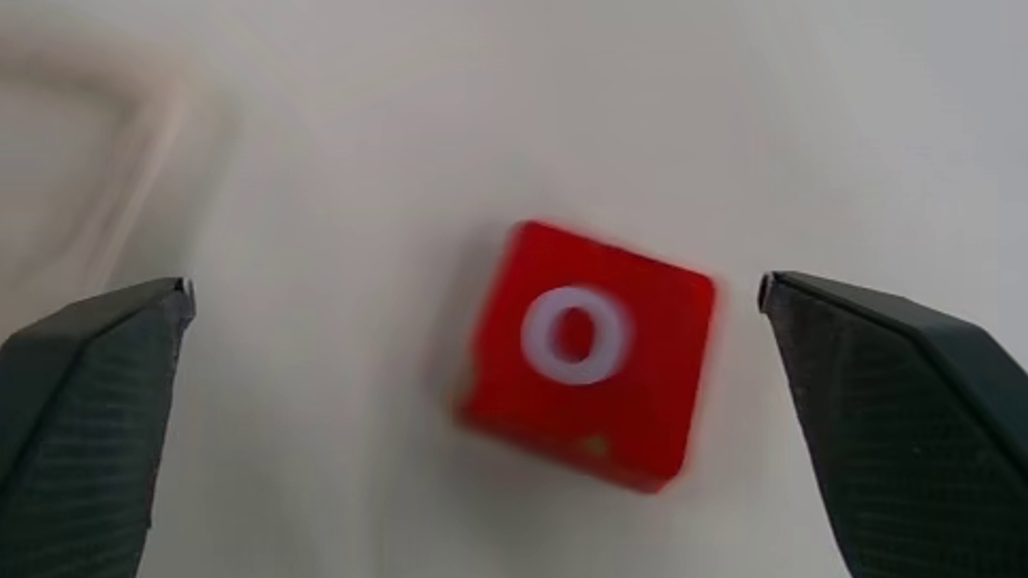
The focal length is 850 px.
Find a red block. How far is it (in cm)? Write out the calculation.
Location: (591, 333)
Endpoints: (481, 321), (696, 390)
Apparent size = sqrt((696 - 481)**2 + (390 - 321)**2) = 226 px
True size ~ 3.1 cm
Distance = focal length * true size / apparent size = 850 * 3.1 / 226 = 11.7 cm
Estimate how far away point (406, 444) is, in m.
0.13
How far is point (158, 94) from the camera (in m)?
0.15
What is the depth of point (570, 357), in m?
0.12
